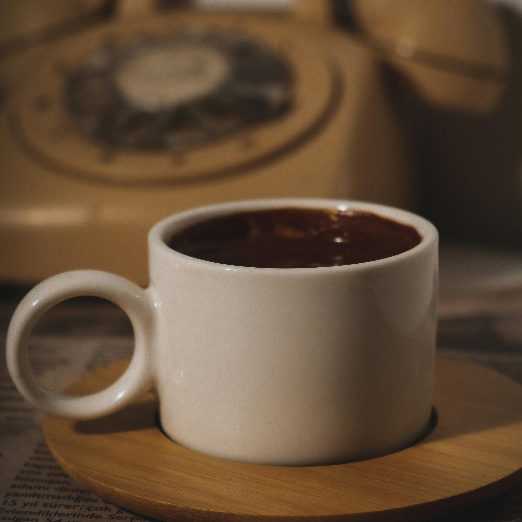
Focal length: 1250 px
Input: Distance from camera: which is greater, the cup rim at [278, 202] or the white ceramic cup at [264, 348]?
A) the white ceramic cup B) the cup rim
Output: B
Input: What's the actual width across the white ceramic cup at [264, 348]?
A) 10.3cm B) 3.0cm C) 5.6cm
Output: C
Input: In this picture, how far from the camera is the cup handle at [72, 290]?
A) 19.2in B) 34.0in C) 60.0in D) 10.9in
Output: D
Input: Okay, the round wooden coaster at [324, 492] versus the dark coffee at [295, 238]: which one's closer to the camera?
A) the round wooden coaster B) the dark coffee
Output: A
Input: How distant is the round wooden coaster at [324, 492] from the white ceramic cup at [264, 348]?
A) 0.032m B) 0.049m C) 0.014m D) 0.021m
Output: A
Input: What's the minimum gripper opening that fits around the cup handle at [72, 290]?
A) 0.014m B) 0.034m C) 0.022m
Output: B
